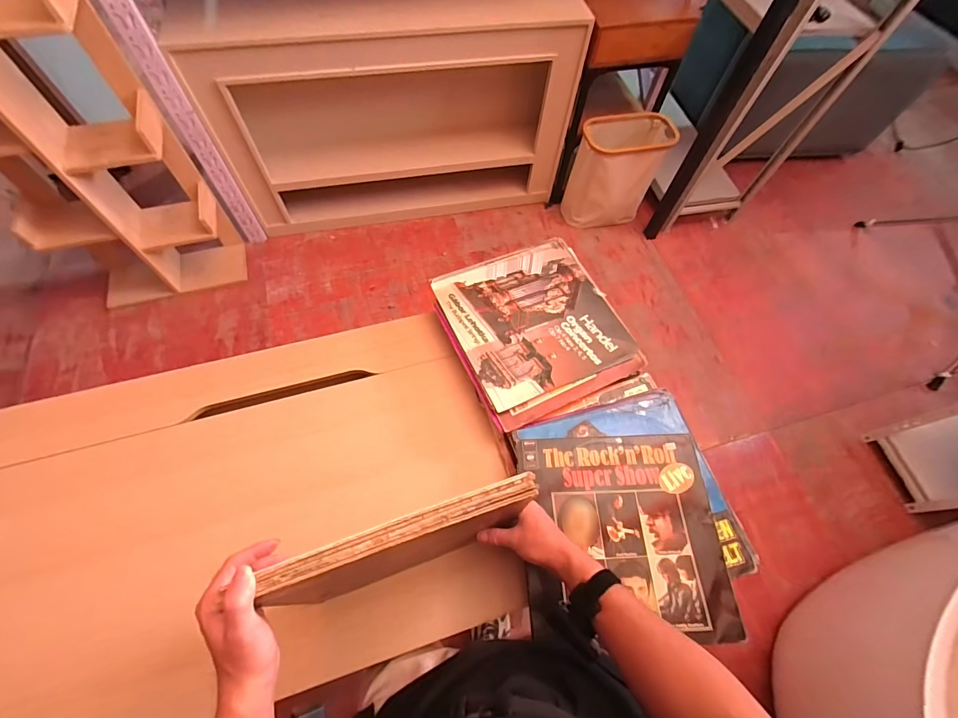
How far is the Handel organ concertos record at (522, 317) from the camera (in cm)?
81.9
